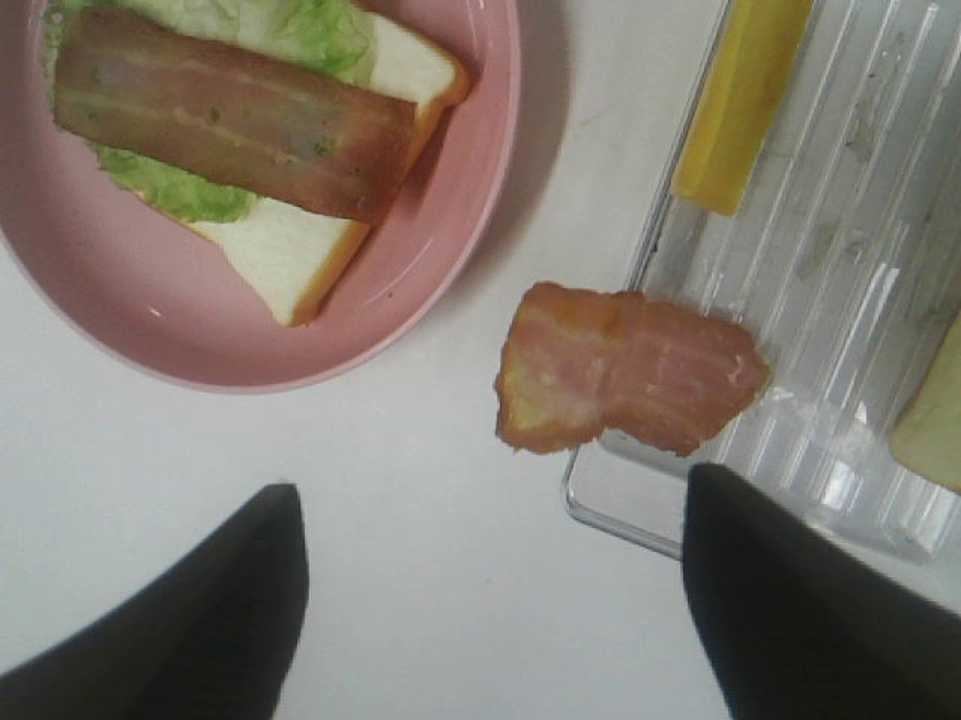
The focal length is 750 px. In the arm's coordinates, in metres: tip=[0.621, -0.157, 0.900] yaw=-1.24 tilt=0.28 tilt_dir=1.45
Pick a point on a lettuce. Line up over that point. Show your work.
Lettuce: at (322, 36)
Going straight down, the gripper lands at: (541, 395)
Gap right in the image ≈ -0.085 m
Gap up in the image ≈ 0.092 m
Image right, in the arm's axes = (cos(yaw), sin(yaw)) = (cos(-1.24), sin(-1.24)) = (0.325, -0.946)
Image up, in the arm's axes = (-sin(yaw), cos(yaw)) = (0.946, 0.325)
Move = gap right × image right + gap up × image up = -0.085 × (0.325, -0.946) + 0.092 × (0.946, 0.325) = (0.059, 0.110) m
Goal = tip + move = (0.621, -0.157) + (0.059, 0.110) = (0.680, -0.047) m
Distance to move = √(0.059² + 0.110²) = 0.125 m
Lined up already (within 0.02 m)? 0.125 ≥ 0.02, so no
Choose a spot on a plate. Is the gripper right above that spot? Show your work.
Plate: at (131, 278)
Going straight down, the gripper lands at: (541, 395)
Gap right in the image ≈ -0.172 m
Gap up in the image ≈ 0.007 m
Image right, in the arm's axes = (cos(yaw), sin(yaw)) = (cos(-1.24), sin(-1.24)) = (0.325, -0.946)
Image up, in the arm's axes = (-sin(yaw), cos(yaw)) = (0.946, 0.325)
Move = gap right × image right + gap up × image up = -0.172 × (0.325, -0.946) + 0.007 × (0.946, 0.325) = (-0.049, 0.165) m
Goal = tip + move = (0.621, -0.157) + (-0.049, 0.165) = (0.572, 0.008) m
Distance to move = √((-0.049)² + 0.165²) = 0.172 m
Lined up (within 0.02 m)? 0.172 ≥ 0.02, so no
